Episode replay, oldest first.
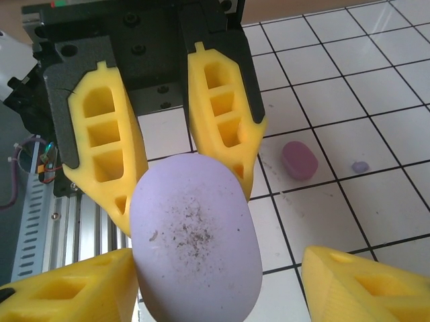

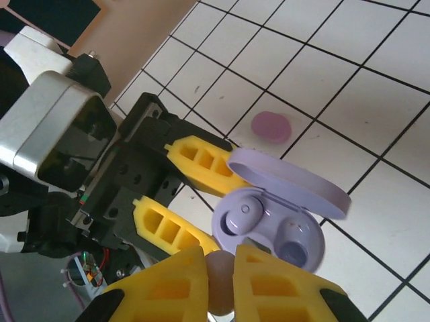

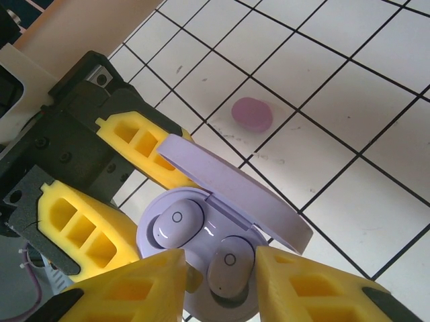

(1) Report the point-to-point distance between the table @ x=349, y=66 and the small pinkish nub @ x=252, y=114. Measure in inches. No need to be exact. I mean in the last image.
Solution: 6 inches
